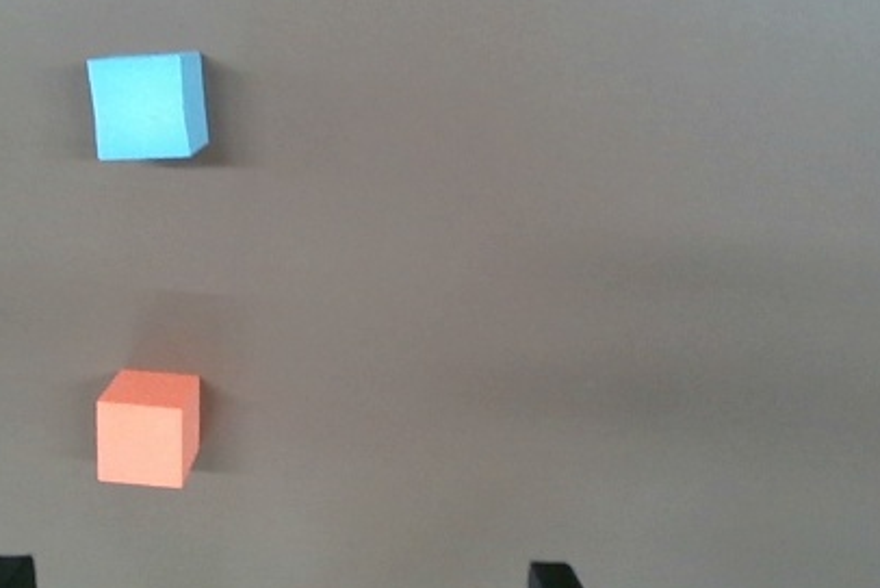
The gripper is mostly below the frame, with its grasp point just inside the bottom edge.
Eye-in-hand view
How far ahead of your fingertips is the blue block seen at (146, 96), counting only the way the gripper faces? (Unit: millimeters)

372

